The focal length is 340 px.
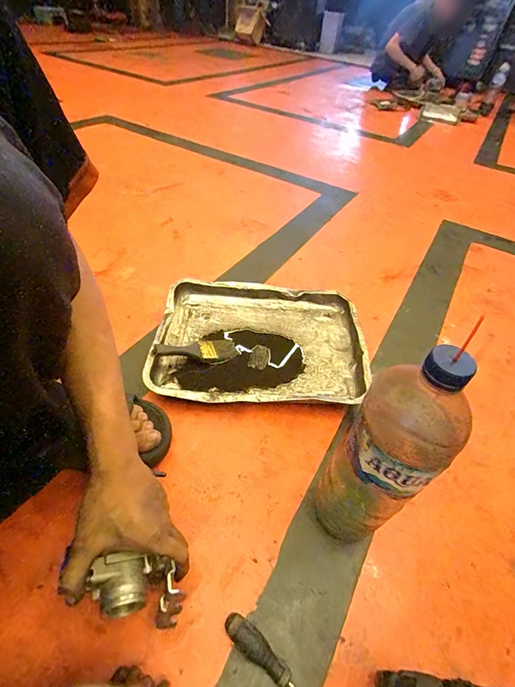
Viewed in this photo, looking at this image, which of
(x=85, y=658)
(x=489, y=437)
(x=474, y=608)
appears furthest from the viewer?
(x=489, y=437)

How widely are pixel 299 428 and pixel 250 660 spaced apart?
0.289 metres

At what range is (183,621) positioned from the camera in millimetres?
374

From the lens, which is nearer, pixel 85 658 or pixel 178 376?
pixel 85 658

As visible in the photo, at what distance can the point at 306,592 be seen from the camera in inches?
15.87

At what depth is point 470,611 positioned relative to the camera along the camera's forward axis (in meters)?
0.398

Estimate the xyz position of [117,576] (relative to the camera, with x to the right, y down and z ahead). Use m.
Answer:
(-0.139, 0.231, 0.335)

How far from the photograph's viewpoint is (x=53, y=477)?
0.460 m

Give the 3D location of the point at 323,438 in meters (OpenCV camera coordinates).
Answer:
(0.106, 0.153, 0.541)

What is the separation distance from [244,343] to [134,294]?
0.964ft

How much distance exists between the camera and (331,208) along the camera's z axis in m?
1.187

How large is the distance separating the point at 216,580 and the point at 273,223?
1002mm

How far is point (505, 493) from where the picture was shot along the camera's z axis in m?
0.501

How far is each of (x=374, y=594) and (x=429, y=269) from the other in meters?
0.808

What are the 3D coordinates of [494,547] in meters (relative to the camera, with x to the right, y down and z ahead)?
(0.317, 0.273, 0.450)

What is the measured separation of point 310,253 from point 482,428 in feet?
2.327

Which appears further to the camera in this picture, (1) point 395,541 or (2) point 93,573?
(1) point 395,541

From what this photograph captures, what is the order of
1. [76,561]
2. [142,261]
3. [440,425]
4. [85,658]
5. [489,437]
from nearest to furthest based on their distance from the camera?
[440,425]
[76,561]
[85,658]
[489,437]
[142,261]

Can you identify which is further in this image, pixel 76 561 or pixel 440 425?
pixel 76 561

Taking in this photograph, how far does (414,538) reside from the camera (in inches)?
17.59

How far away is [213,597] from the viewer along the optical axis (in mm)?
391

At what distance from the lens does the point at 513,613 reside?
0.400 metres

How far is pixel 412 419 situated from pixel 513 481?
15.94 inches
